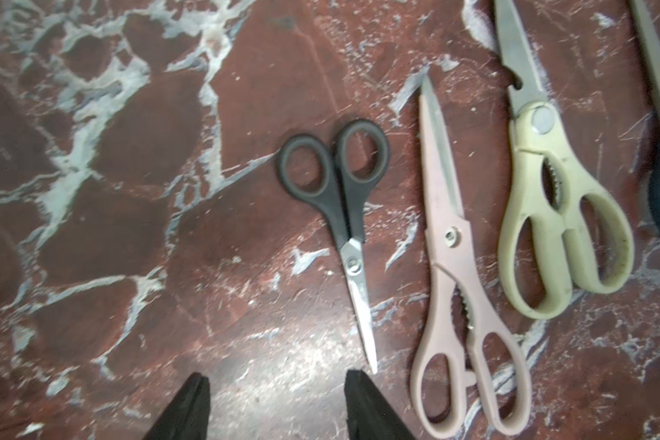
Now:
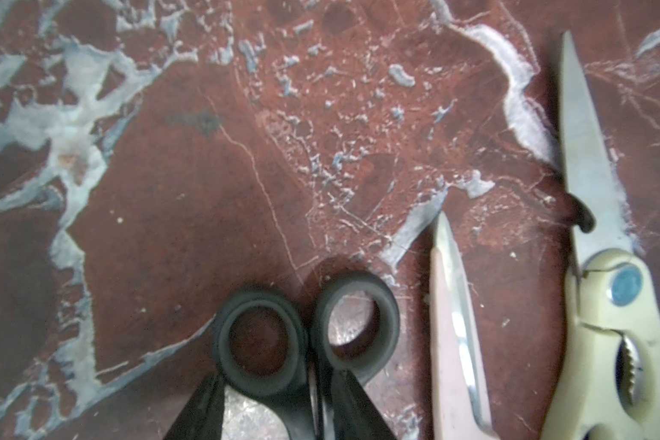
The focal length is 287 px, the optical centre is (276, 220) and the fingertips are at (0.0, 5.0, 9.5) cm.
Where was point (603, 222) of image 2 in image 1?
[529, 84]
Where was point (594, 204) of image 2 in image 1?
[521, 72]
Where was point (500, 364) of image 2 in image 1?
[470, 183]
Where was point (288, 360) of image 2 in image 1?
[323, 177]
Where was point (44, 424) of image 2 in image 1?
[190, 201]
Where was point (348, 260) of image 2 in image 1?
[369, 108]
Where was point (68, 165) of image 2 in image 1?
[210, 46]
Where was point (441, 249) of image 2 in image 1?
[425, 96]
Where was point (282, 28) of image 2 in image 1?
out of view
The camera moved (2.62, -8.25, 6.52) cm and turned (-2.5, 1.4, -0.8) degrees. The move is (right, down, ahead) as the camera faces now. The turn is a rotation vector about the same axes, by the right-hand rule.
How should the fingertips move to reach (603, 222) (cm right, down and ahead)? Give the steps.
In image 1: (529, 84)
Lens distortion: small, but non-square pixels can throw off triangulation
Depth ≈ 10.6 cm
Right of the camera = (x − centre x) × depth / focal length = (603 − 276) × 10.6 / 287 = 12.1 cm
Down from the camera = (y − centre y) × depth / focal length = (222 − 220) × 10.6 / 287 = 0.1 cm
From the fingertips = (right, down, depth) − fingertips = (12.1, 0.1, 10.6) − (0.0, 5.0, 9.5) = (12.1, -4.9, 1.1) cm
Between the fingers? no
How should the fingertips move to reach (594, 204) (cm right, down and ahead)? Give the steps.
In image 1: (521, 72)
Lens distortion: small, but non-square pixels can throw off triangulation
Depth ≈ 10.5 cm
Right of the camera = (x − centre x) × depth / focal length = (594 − 276) × 10.5 / 287 = 11.6 cm
Down from the camera = (y − centre y) × depth / focal length = (204 − 220) × 10.5 / 287 = -0.6 cm
From the fingertips = (right, down, depth) − fingertips = (11.6, -0.6, 10.5) − (0.0, 5.0, 9.5) = (11.6, -5.6, 1.0) cm
Between the fingers? no
